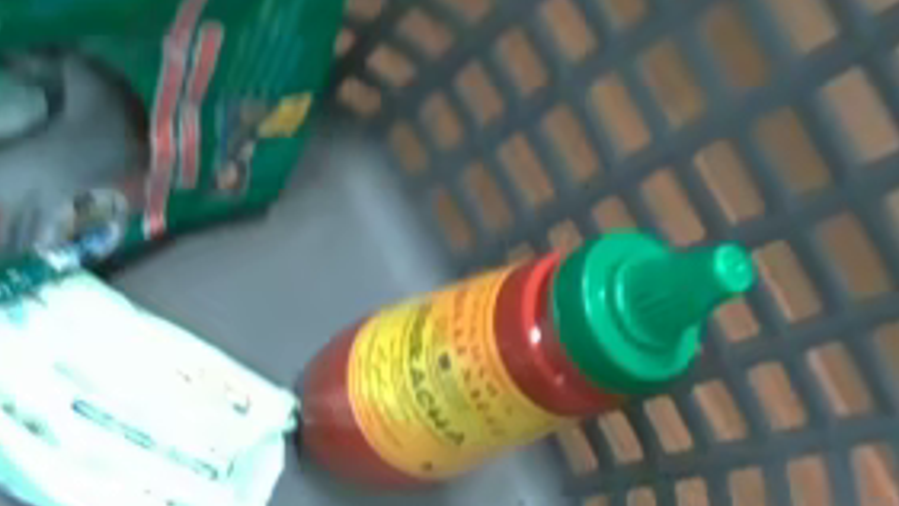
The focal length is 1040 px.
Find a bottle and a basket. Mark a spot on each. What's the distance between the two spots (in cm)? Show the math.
Bottle: at (519, 350), depth ≈ 27.4 cm
Basket: at (747, 14), depth ≈ 29.4 cm
Offset in the image plane ≈ 11.5 cm
Depth offset = 29.4 - 27.4 = 2.0 cm
Total distance = sqrt(offset in the image plane^2 + depth offset^2) = sqrt(11.5^2 + 2.0^2) = 11.7 cm
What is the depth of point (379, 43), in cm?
37.6
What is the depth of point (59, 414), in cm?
30.6
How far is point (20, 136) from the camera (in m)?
0.265
